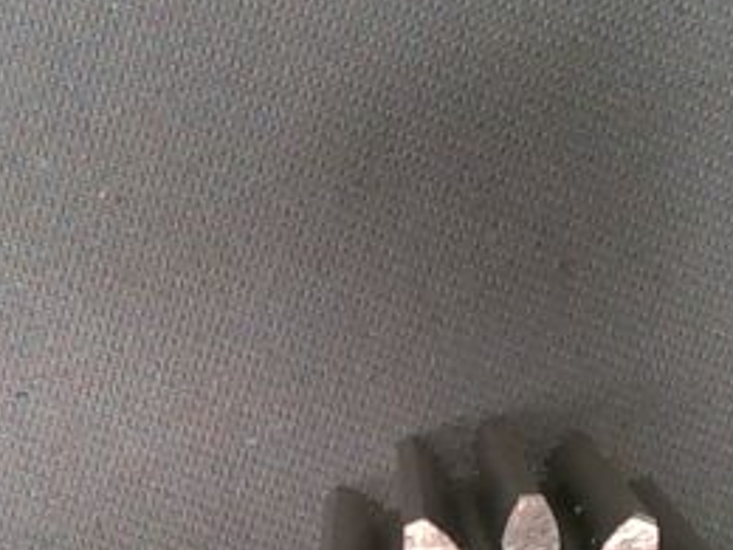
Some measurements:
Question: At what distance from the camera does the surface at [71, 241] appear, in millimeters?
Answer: About 101mm from the camera.

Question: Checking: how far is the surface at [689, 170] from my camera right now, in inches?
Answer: Close to 4.0in.

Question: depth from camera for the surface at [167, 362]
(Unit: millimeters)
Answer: About 103mm from the camera.

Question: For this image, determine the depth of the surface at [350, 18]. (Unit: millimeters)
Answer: Estimated at 100mm.

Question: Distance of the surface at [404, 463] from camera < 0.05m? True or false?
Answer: false

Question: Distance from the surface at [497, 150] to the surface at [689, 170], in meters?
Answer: About 0.018m.

